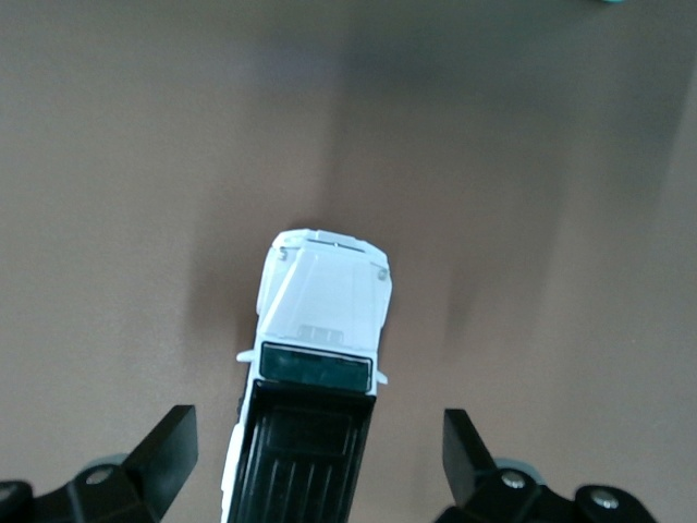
- Compute the norm of the vector from the point at [653, 397] to the white jeep toy @ [316, 361]. Tell me briefly.
- Just about 0.189 meters.
- Compute the norm of the vector from the point at [525, 204] to the point at [400, 211]. Tell me briefly.
- Just about 0.060 meters.
- Compute the norm of the vector from the point at [347, 232] to the point at [534, 213]. Tell me briefly.
- Just about 0.089 meters.
- Compute the norm of the vector from the point at [333, 133] to the point at [374, 436]. Tell me briefly.
- Just about 0.142 meters.
